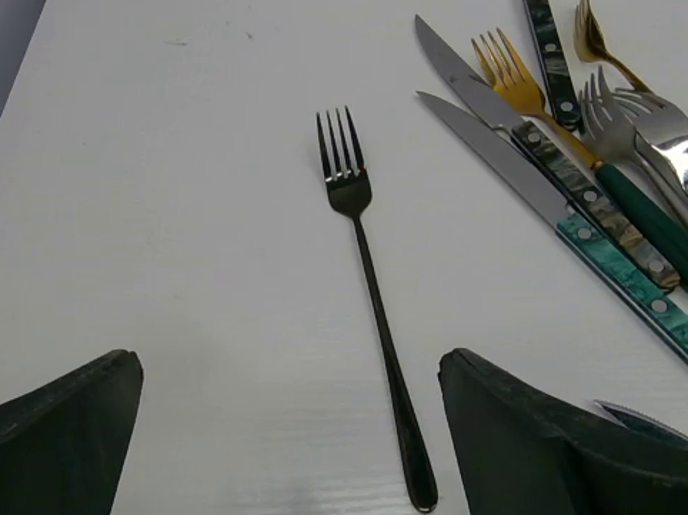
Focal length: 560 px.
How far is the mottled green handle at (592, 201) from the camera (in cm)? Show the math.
True size ≈ 11.4 cm
Opposite edges: (516, 127), (677, 284)
Size in the image = sqrt((677 - 516)^2 + (284 - 127)^2) = 225 px
Distance = focal length * true size / size in the image = 560 * 11.4 / 225 = 28.4 cm
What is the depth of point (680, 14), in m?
0.322
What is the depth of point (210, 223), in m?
0.313
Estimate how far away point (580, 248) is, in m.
0.259
